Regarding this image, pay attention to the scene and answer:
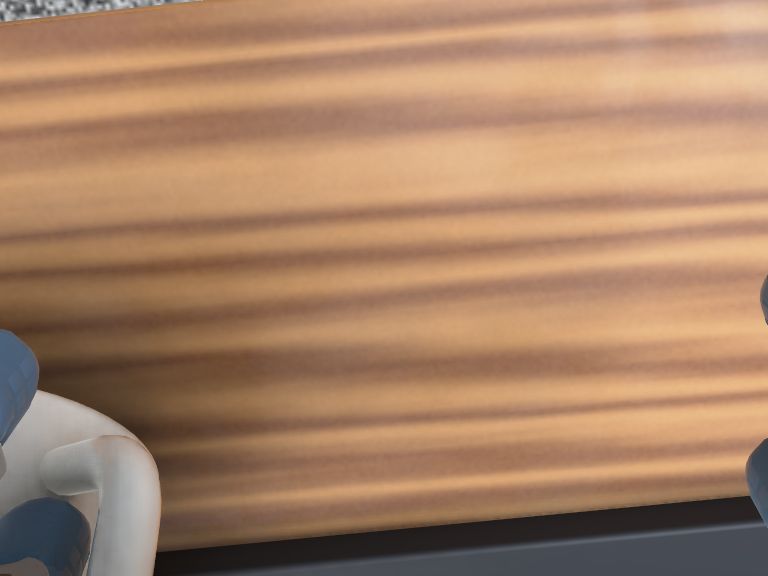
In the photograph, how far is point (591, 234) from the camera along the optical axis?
0.641 ft

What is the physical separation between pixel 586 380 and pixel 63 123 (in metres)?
0.162

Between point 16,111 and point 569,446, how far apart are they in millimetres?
182

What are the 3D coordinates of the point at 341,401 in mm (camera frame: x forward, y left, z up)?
(211, 13, -34)

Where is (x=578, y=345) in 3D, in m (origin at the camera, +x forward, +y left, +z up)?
(0.206, -0.057, -0.017)

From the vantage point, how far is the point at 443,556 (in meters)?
0.213

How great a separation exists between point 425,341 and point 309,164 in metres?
0.060

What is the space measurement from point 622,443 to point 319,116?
13.3 centimetres

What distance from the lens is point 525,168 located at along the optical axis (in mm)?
189

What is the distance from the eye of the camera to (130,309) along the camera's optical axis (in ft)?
0.656

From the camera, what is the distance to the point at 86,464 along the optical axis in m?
0.142

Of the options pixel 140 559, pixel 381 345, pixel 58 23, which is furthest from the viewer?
pixel 381 345

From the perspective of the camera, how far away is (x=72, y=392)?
8.20 inches

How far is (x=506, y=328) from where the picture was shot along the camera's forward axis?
0.204 meters

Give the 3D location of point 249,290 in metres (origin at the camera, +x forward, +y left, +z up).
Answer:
(0.199, 0.038, -0.001)

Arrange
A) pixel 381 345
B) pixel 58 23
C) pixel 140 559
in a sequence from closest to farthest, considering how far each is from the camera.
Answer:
pixel 140 559 < pixel 58 23 < pixel 381 345

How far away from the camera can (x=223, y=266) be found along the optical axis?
196 mm

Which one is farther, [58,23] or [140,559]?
[58,23]

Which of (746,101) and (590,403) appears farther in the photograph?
(590,403)

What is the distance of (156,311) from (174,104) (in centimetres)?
5.8

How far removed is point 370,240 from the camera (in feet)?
0.639

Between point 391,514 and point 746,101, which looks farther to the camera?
point 391,514

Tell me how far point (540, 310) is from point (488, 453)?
4.9 cm
